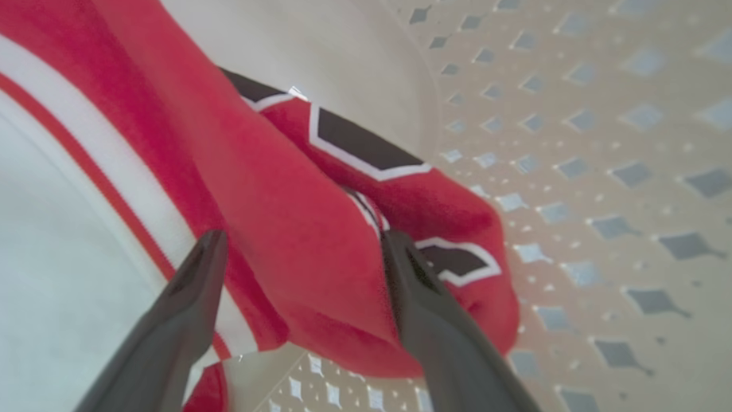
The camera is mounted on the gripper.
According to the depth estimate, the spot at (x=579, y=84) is 10 centimetres from the camera.
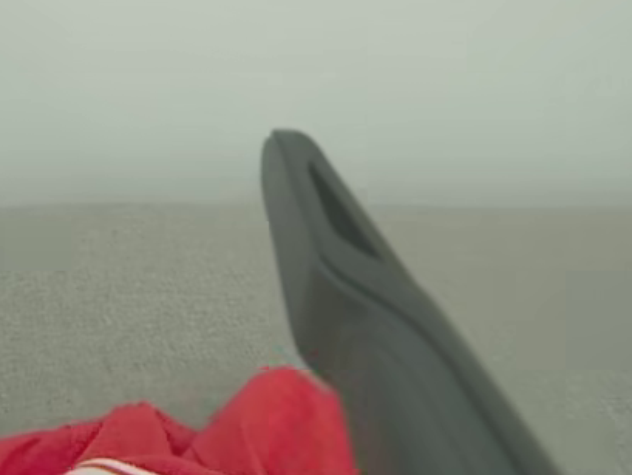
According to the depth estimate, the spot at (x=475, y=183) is 90 centimetres from the camera.
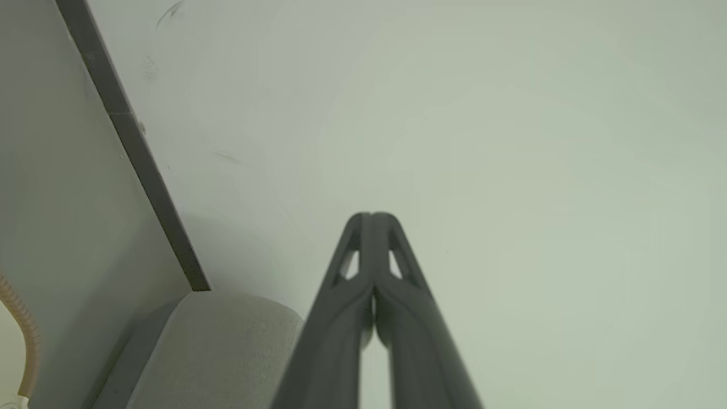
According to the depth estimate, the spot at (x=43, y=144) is 58 centimetres from the camera.
